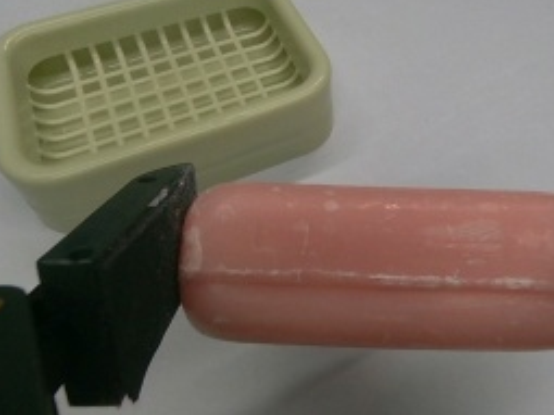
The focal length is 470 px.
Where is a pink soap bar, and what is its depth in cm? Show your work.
Pixel: (320, 266)
Edges: (395, 347), (400, 191)
Size in pixels = √((400 − 395)² + (347 − 191)²) = 156 px
True size ≈ 2.6 cm
Depth = focal length × true size ÷ size in pixels = 470 × 2.6 ÷ 156 = 7.8 cm
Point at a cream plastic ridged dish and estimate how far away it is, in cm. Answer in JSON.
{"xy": [170, 77], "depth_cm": 20.3}
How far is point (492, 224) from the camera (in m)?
0.08
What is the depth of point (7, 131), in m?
0.16
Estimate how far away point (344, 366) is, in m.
0.15
